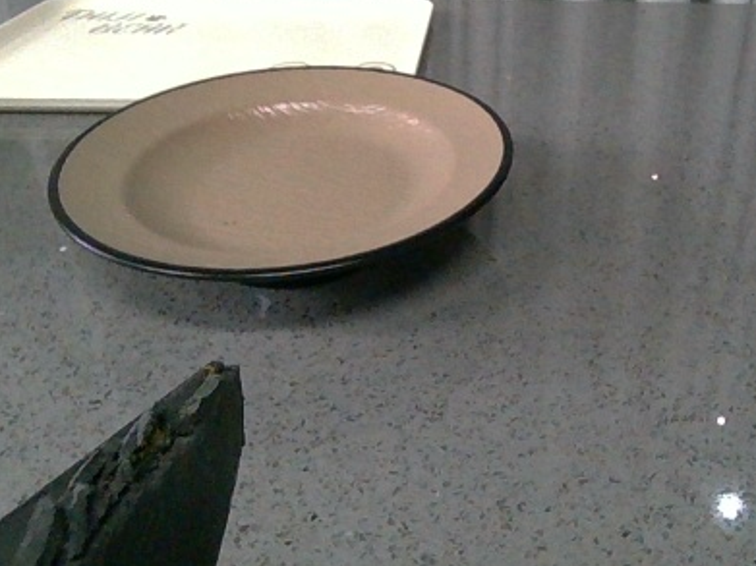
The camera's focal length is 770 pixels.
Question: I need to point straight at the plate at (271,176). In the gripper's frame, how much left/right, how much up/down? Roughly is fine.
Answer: left: 0.12 m / down: 0.12 m

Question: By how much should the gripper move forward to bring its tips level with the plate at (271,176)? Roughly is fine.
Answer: ~0.30 m

